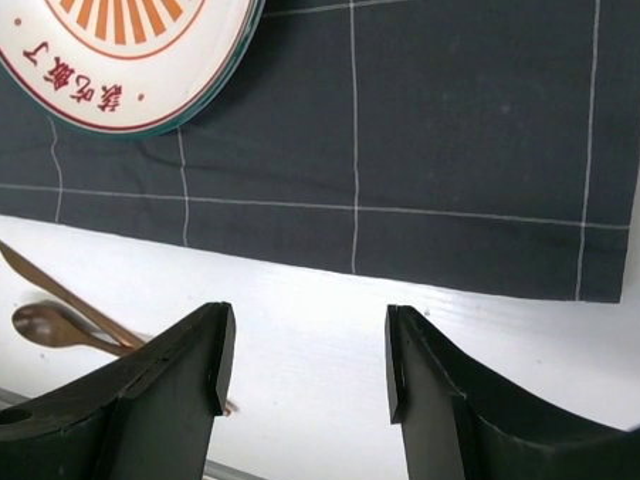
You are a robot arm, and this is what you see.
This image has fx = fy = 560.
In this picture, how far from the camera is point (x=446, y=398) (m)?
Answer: ~0.084 m.
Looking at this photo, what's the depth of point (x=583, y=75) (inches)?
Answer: ~7.7 in.
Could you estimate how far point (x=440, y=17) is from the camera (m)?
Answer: ~0.214 m.
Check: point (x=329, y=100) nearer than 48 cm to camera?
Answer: Yes.
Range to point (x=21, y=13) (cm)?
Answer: ~30.1 cm.
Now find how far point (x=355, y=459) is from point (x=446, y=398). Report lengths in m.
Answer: ~0.248 m.
